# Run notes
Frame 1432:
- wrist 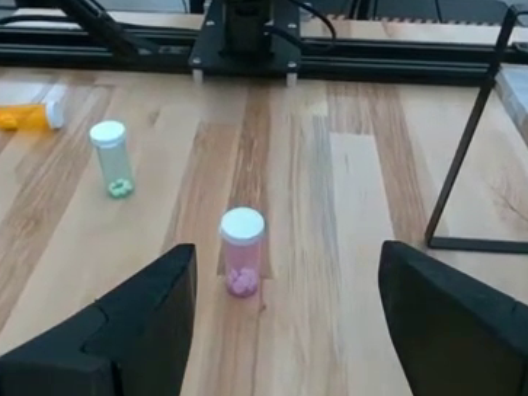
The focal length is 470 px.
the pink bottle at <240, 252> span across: 2.5 cm
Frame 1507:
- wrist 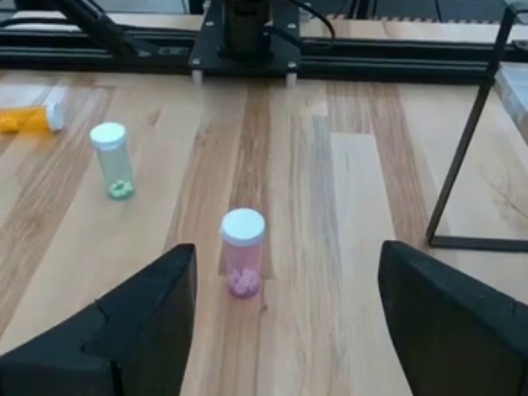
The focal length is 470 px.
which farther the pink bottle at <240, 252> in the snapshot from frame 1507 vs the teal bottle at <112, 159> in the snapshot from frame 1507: the teal bottle
